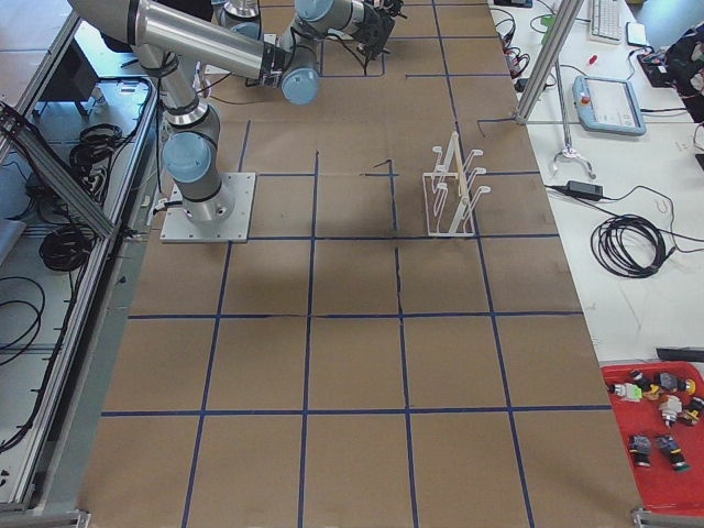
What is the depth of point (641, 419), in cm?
99.1
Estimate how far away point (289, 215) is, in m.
1.222
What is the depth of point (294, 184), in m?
1.280
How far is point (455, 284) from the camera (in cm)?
110.6
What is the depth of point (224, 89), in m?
1.469
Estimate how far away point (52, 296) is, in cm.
181.7
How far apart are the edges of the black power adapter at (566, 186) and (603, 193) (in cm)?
11.7
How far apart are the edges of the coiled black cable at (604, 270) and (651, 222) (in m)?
0.238
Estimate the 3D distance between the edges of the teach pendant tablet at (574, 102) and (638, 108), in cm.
23.1
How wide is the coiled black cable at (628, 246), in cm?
20.2
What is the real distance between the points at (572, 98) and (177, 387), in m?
1.661
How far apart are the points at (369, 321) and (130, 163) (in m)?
1.829
